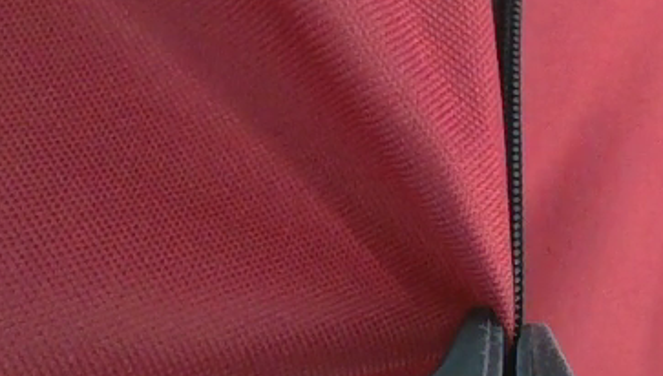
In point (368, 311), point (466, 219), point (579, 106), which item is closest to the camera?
point (466, 219)

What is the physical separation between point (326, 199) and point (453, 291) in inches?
1.33

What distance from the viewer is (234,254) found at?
17.6 cm

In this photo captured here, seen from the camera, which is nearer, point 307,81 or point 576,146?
point 307,81

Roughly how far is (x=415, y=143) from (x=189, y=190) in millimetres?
54

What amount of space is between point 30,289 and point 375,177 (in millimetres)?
72

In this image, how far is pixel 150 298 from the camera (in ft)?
0.571

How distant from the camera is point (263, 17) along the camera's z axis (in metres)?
0.157

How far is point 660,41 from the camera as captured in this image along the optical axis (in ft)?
0.865

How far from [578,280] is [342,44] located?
149mm

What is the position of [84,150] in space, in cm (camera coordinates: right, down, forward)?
(-4.8, -0.7, 17.5)

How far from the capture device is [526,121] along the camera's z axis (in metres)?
0.246

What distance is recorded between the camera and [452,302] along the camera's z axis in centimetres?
15.7

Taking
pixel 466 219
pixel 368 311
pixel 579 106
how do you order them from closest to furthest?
pixel 466 219 < pixel 368 311 < pixel 579 106

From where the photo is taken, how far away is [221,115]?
173 mm

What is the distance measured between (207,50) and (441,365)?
3.46 inches

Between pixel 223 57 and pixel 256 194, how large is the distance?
0.029m

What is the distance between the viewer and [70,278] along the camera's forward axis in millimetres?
172

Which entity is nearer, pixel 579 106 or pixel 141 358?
pixel 141 358

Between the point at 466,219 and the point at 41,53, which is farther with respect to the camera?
the point at 41,53

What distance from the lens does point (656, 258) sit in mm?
275

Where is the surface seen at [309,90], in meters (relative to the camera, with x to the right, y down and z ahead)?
(-0.003, -0.019, 0.158)

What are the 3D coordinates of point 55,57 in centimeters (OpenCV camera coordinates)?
(-5.3, -2.6, 17.5)
